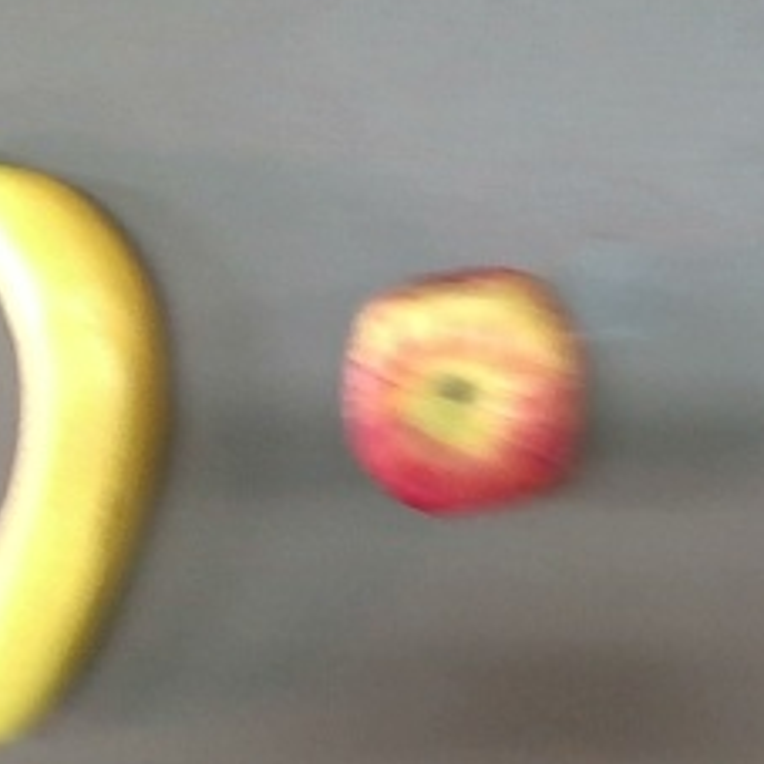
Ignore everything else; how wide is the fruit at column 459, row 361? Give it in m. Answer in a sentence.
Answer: Edge to edge, the fruit at column 459, row 361 spans 0.065 m.
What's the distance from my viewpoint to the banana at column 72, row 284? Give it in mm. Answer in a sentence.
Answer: From the viewpoint of this photo, the banana at column 72, row 284 is 382 mm away.
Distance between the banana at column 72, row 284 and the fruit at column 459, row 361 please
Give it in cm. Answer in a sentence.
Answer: The vector from the banana at column 72, row 284 to the fruit at column 459, row 361 has a length of 12.2 cm.
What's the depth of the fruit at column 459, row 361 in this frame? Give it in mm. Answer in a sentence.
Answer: The fruit at column 459, row 361 is at a depth of 351 mm.
